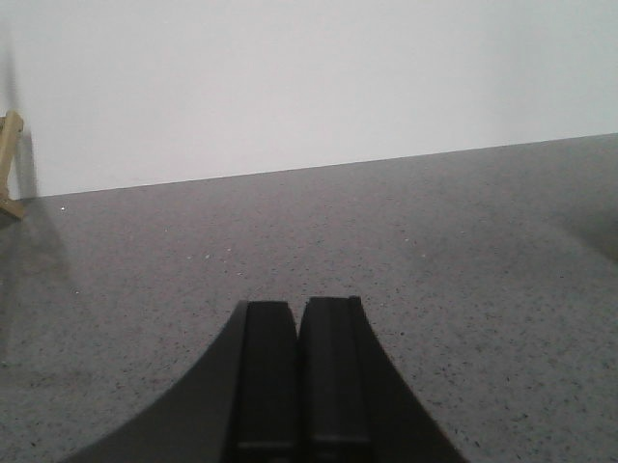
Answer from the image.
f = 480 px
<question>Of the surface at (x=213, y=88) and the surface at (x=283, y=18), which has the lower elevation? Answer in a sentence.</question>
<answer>The surface at (x=213, y=88) is lower.</answer>
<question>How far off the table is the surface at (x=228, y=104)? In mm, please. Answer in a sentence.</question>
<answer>Its height is 99 mm.</answer>
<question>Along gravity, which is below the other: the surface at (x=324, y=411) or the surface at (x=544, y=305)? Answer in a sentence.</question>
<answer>It's the surface at (x=544, y=305).</answer>
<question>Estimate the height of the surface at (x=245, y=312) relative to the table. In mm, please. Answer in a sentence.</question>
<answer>It's 136 mm up.</answer>
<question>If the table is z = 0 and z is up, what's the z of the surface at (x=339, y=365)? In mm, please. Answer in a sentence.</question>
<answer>It's 137 mm up.</answer>
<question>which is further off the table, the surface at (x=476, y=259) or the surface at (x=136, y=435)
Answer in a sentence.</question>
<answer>The surface at (x=136, y=435) is higher.</answer>
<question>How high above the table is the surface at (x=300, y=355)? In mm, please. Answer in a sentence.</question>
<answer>It's 135 mm up.</answer>
